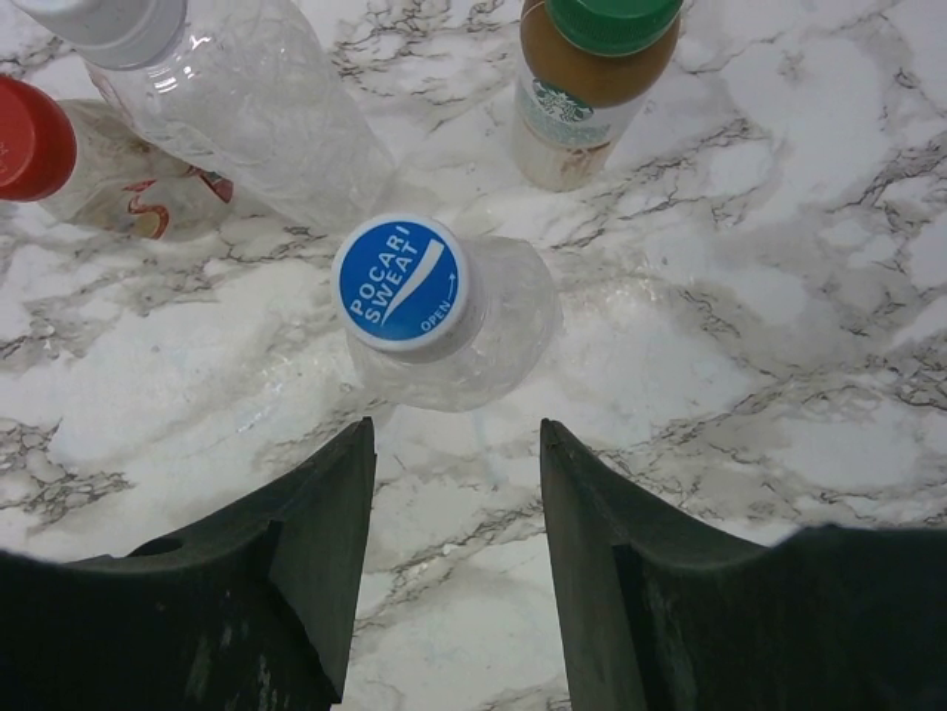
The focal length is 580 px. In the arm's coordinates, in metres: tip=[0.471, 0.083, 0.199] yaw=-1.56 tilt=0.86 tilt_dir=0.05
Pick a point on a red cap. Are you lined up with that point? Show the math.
Red cap: at (37, 137)
Going straight down, the gripper lands at: (484, 392)
Error right in the image ~ -0.139 m
Error up in the image ~ 0.095 m
Image right, in the arm's axes = (cos(yaw), sin(yaw)) = (cos(-1.56), sin(-1.56)) = (0.011, -1.000)
Image up, in the arm's axes = (-sin(yaw), cos(yaw)) = (1.000, 0.011)
Move = error right * image right + error up * image up = -0.139 * (0.011, -1.000) + 0.095 * (1.000, 0.011) = (0.093, 0.140) m
Goal = tip + move = (0.471, 0.083) + (0.093, 0.140) = (0.564, 0.223) m
Length of the move = sqrt(0.093**2 + 0.140**2) = 0.168 m
Lined up (within 0.02 m)? 0.168 >= 0.02, so no
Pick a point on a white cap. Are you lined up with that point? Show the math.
White cap: at (116, 33)
Going straight down, the gripper lands at: (484, 392)
Error right in the image ~ -0.073 m
Error up in the image ~ 0.095 m
Image right, in the arm's axes = (cos(yaw), sin(yaw)) = (cos(-1.56), sin(-1.56)) = (0.011, -1.000)
Image up, in the arm's axes = (-sin(yaw), cos(yaw)) = (1.000, 0.011)
Move = error right * image right + error up * image up = -0.073 * (0.011, -1.000) + 0.095 * (1.000, 0.011) = (0.094, 0.074) m
Goal = tip + move = (0.471, 0.083) + (0.094, 0.074) = (0.565, 0.157) m
Length of the move = sqrt(0.094**2 + 0.074**2) = 0.120 m
Lined up (within 0.02 m)? 0.120 >= 0.02, so no
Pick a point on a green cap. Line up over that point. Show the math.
Green cap: at (610, 28)
Going straight down, the gripper lands at: (484, 392)
Error right in the image ~ 0.043 m
Error up in the image ~ 0.110 m
Image right, in the arm's axes = (cos(yaw), sin(yaw)) = (cos(-1.56), sin(-1.56)) = (0.011, -1.000)
Image up, in the arm's axes = (-sin(yaw), cos(yaw)) = (1.000, 0.011)
Move = error right * image right + error up * image up = 0.043 * (0.011, -1.000) + 0.110 * (1.000, 0.011) = (0.110, -0.042) m
Goal = tip + move = (0.471, 0.083) + (0.110, -0.042) = (0.581, 0.041) m
Length of the move = sqrt(0.110**2 + (-0.042)**2) = 0.118 m
Lined up before the move (within 0.02 m)? 0.118 >= 0.02, so no
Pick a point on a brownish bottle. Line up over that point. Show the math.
Brownish bottle: at (594, 52)
Going straight down, the gripper lands at: (484, 392)
Error right in the image ~ 0.040 m
Error up in the image ~ 0.109 m
Image right, in the arm's axes = (cos(yaw), sin(yaw)) = (cos(-1.56), sin(-1.56)) = (0.011, -1.000)
Image up, in the arm's axes = (-sin(yaw), cos(yaw)) = (1.000, 0.011)
Move = error right * image right + error up * image up = 0.040 * (0.011, -1.000) + 0.109 * (1.000, 0.011) = (0.109, -0.039) m
Goal = tip + move = (0.471, 0.083) + (0.109, -0.039) = (0.580, 0.044) m
Length of the move = sqrt(0.109**2 + (-0.039)**2) = 0.116 m
Lined up before the move (within 0.02 m)? 0.116 >= 0.02, so no
